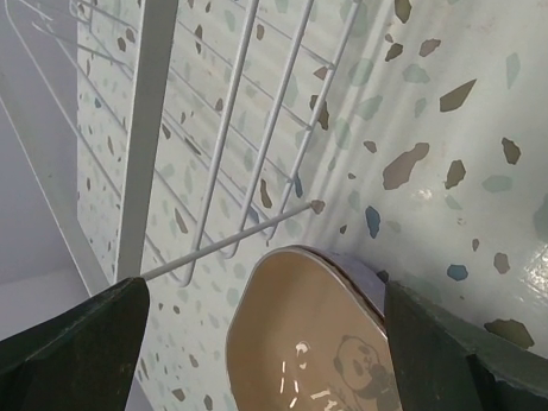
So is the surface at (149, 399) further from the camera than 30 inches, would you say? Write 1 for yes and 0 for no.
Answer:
0
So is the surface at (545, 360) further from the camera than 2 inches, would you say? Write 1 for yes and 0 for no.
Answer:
1
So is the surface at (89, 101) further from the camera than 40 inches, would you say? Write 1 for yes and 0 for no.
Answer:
0
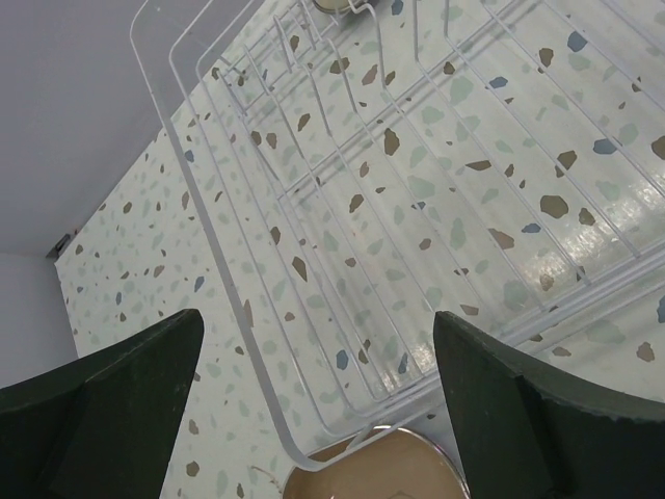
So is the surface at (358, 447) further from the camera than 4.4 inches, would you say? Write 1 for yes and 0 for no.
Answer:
1
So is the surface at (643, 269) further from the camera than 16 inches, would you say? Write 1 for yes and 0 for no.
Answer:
0
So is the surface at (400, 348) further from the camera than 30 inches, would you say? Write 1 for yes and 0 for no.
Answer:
0
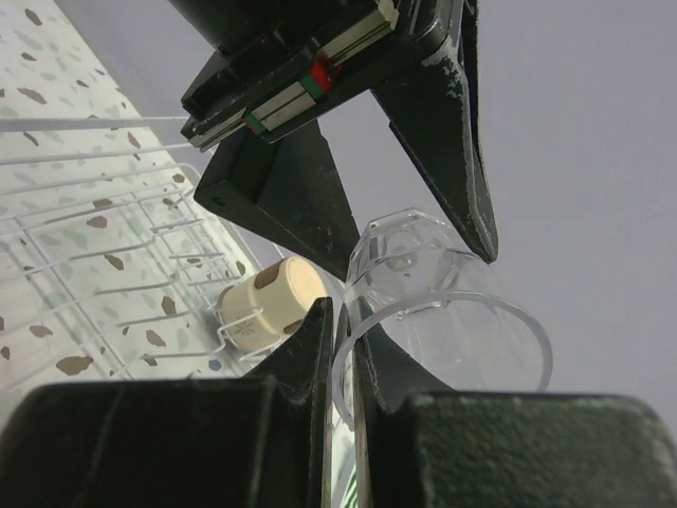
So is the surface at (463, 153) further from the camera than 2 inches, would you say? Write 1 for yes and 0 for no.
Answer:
1
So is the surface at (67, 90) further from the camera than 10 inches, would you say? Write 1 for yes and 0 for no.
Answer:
1
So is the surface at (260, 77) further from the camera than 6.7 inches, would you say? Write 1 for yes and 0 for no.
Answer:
0
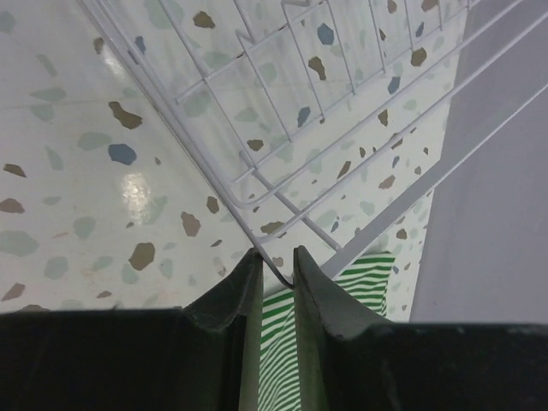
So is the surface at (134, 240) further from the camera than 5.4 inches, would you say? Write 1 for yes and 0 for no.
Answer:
1
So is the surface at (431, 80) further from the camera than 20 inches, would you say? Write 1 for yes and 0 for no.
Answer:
0
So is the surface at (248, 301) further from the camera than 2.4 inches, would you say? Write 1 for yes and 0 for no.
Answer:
1
